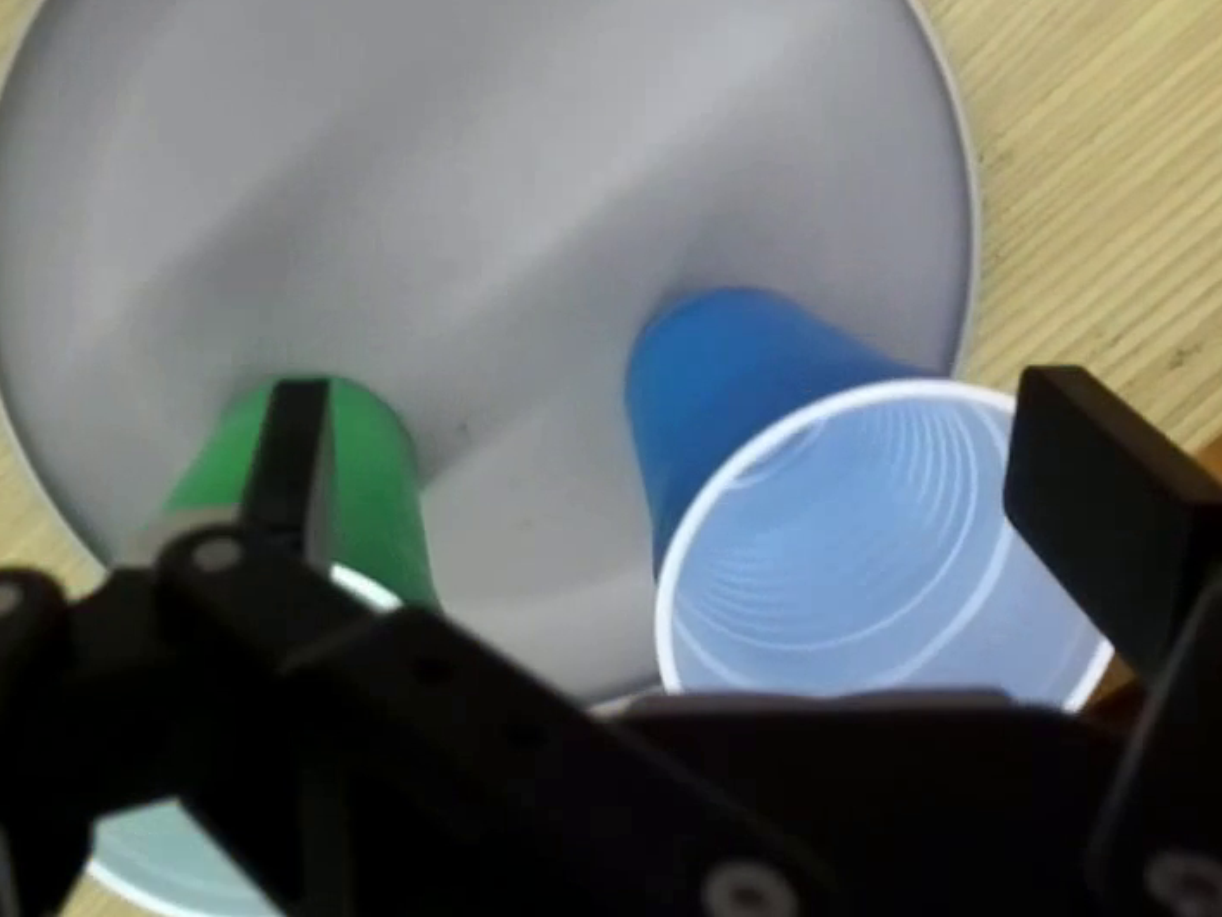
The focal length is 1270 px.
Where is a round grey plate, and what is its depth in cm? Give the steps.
Location: (459, 56)
Endpoints: (10, 70), (964, 340)
Span in the image = √((964 − 10)² + (340 − 70)²) = 991 px
Physical span ≈ 26.2 cm
Distance = focal length × physical span ÷ span in the image = 1270 × 26.2 ÷ 991 = 33.6 cm
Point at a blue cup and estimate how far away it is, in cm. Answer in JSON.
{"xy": [734, 384], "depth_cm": 27.3}
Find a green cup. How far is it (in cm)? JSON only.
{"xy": [375, 468], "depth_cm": 30.4}
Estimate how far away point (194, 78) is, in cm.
32.4
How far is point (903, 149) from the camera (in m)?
0.330
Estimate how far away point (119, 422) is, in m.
0.348
